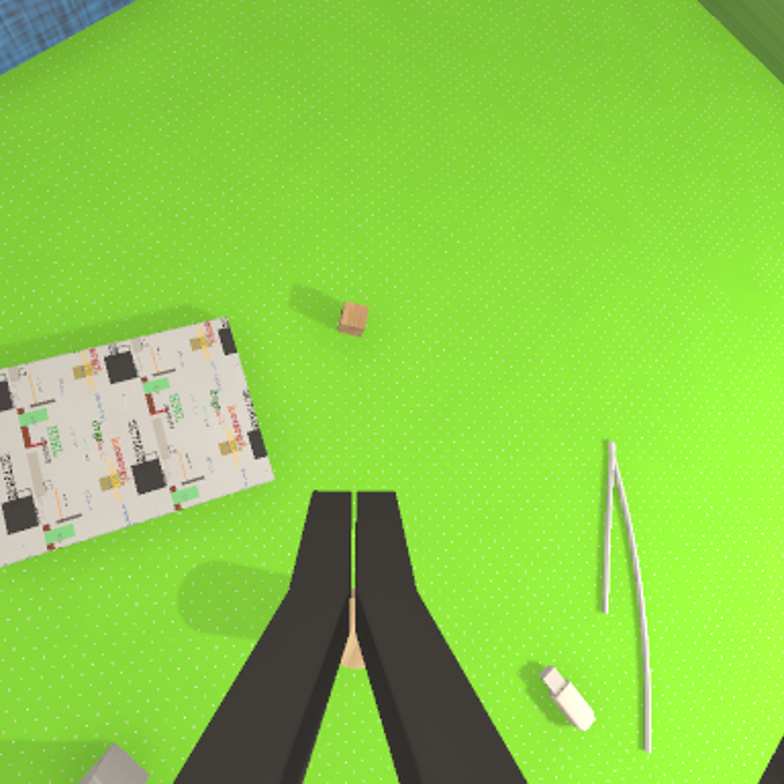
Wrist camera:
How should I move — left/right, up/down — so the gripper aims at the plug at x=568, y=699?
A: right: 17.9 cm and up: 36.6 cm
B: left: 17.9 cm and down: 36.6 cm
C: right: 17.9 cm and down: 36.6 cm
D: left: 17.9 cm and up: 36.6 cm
C
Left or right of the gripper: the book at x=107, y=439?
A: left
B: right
A
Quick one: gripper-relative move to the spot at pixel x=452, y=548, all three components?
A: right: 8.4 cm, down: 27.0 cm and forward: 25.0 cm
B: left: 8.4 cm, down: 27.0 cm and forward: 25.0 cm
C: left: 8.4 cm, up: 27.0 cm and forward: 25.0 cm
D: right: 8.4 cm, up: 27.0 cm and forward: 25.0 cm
A
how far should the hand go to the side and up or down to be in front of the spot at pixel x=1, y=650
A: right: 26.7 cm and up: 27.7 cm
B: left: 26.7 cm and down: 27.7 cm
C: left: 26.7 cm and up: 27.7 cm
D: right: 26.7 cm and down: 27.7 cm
B
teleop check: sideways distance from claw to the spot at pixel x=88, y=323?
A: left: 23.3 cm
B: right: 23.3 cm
A
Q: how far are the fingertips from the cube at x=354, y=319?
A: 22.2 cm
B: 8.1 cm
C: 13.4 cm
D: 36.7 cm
D
